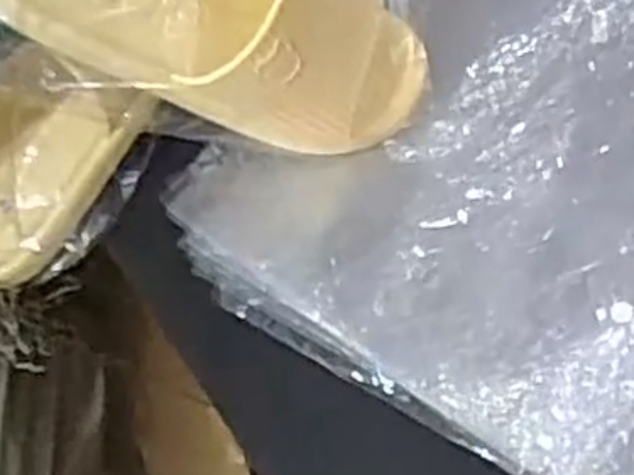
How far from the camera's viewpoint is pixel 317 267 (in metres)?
0.60

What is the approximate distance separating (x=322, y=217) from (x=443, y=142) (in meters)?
0.09

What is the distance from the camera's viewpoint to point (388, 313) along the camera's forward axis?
586mm

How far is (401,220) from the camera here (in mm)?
611

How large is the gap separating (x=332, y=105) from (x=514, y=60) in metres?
0.13

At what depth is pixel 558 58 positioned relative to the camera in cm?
64.5

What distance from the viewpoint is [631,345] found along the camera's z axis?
0.54m

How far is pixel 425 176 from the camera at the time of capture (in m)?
0.62

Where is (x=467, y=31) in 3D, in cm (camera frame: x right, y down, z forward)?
(9.8, -13.4, 65.2)

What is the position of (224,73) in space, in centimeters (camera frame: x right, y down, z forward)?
(-4.8, -8.9, 56.7)

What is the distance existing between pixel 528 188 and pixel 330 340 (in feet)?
0.49

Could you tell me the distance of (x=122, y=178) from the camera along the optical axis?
2.181 ft

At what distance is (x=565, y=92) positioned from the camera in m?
0.63

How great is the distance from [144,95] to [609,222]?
27.5cm

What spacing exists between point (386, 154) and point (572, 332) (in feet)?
0.53

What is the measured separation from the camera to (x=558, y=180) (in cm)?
60.5

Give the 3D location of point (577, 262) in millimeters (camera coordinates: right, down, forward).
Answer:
(153, 15, 580)
